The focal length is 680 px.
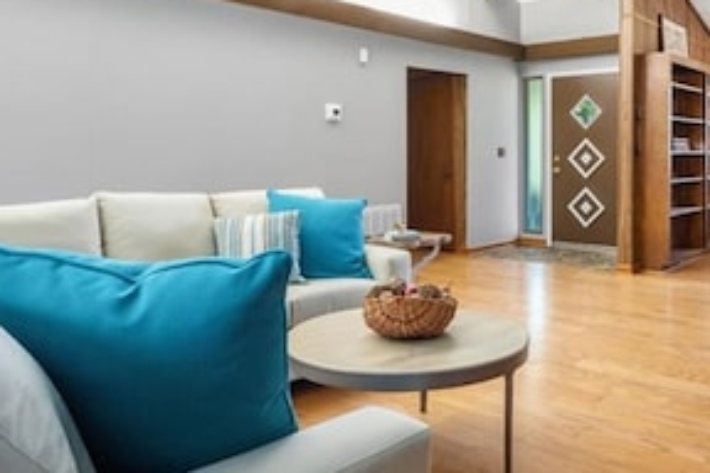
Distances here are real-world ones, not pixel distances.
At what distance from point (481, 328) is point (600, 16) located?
547cm

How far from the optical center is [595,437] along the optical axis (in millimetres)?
2453

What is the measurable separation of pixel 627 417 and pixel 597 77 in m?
4.99

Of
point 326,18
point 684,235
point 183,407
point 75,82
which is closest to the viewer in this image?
point 183,407

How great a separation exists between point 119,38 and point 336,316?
2604 millimetres

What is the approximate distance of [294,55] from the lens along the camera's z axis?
5027 mm

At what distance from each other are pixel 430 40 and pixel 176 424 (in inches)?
209

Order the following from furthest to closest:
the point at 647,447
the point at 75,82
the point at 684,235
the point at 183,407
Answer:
the point at 684,235 > the point at 75,82 > the point at 647,447 > the point at 183,407

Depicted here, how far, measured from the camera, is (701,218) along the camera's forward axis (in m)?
6.54

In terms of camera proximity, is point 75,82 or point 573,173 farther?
point 573,173

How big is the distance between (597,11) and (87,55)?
489 cm

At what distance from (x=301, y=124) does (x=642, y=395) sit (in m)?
3.21

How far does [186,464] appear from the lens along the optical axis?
1067 mm

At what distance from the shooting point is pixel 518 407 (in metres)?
2.76

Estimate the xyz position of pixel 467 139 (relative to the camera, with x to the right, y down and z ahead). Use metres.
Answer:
(1.16, -0.99, 6.67)

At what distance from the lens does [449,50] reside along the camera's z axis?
6335 millimetres

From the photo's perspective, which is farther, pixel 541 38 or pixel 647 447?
pixel 541 38

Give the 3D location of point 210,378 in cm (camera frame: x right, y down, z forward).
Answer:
(-19, 19, 105)

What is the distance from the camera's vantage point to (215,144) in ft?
15.3

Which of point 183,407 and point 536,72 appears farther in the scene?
point 536,72

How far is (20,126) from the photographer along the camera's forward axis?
3.89 metres

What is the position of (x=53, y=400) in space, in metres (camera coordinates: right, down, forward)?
(-0.37, 0.20, 0.97)

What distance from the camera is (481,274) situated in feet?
18.5
